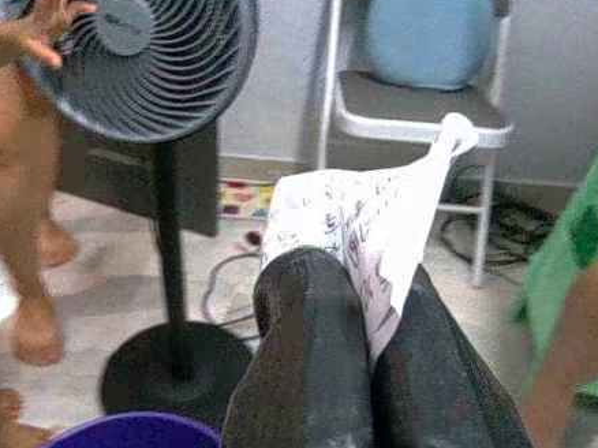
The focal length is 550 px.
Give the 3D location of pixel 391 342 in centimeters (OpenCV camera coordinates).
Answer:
(1.1, 1.4, 6.6)

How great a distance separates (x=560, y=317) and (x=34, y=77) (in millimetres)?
724

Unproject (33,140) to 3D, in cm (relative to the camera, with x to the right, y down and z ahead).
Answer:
(-43.2, -13.6, 91.3)

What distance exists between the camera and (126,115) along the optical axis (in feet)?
1.984

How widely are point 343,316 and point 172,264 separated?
0.809 metres

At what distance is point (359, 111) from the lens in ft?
3.761

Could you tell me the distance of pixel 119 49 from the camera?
0.573 metres

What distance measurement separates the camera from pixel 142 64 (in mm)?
584

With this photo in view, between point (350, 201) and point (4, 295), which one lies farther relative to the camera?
point (4, 295)

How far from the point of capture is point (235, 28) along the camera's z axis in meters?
0.565

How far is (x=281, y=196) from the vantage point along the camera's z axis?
0.115 metres

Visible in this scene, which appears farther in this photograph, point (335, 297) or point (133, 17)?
point (133, 17)

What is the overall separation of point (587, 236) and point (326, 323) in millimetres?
1044

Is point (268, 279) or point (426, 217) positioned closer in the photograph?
point (426, 217)

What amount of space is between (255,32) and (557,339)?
58.0 centimetres

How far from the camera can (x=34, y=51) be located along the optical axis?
0.518 meters

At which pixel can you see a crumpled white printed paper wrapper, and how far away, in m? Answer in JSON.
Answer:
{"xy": [365, 232], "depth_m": 0.083}

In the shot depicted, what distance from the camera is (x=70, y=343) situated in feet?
3.568
